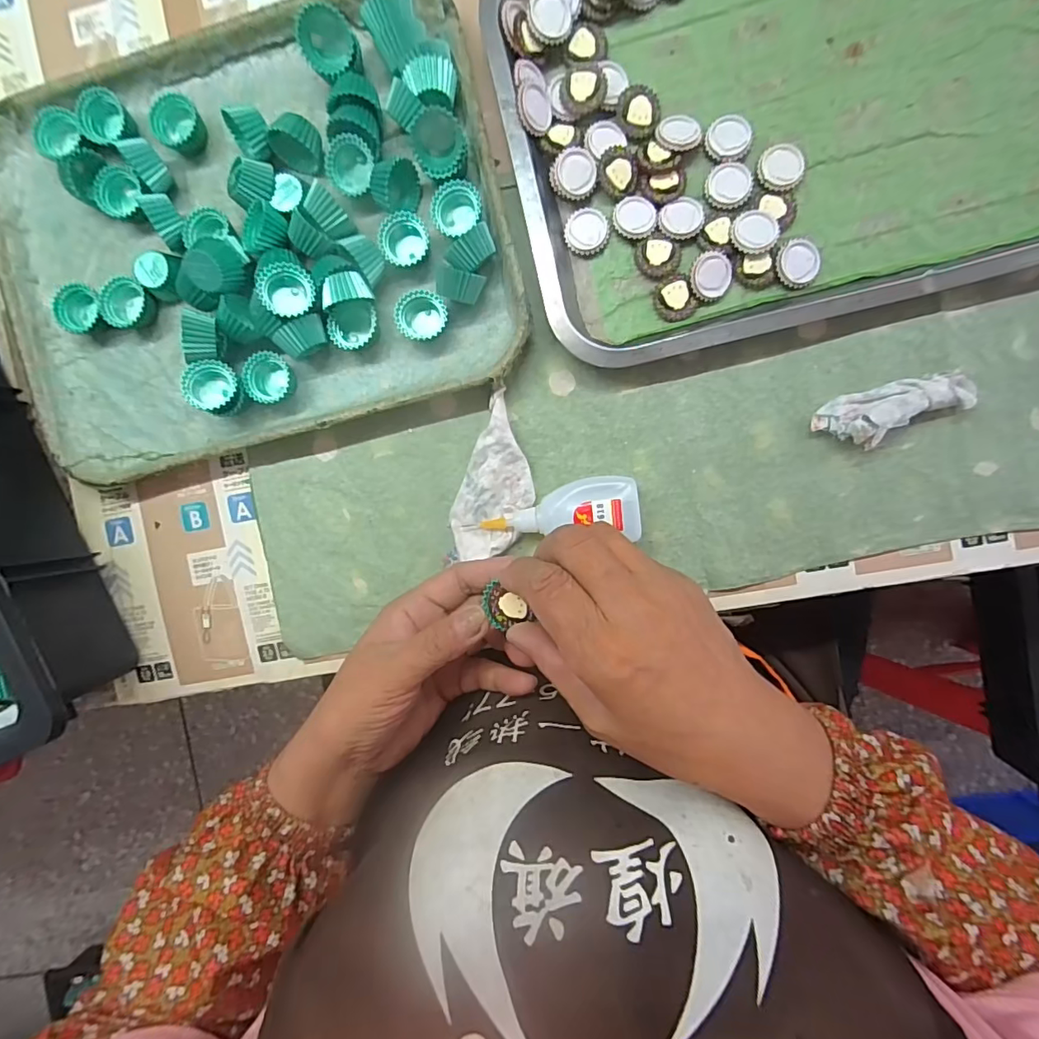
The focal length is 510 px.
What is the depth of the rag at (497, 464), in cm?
34.0
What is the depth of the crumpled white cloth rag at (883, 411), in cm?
31.4
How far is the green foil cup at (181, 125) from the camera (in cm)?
33.5
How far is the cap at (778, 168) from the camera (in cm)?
31.2
